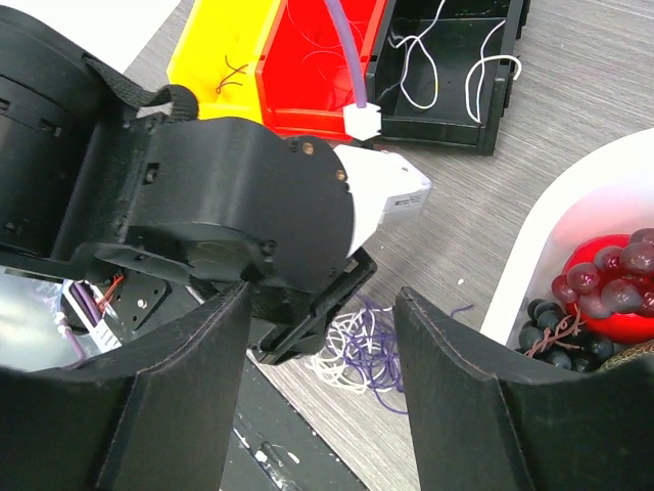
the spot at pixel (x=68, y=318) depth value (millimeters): 507
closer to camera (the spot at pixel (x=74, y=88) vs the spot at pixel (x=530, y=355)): spot at pixel (x=74, y=88)
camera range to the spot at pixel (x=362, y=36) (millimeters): 460
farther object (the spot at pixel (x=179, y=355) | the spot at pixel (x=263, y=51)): spot at pixel (x=263, y=51)
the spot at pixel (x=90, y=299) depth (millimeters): 507
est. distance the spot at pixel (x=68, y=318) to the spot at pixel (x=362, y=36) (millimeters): 503
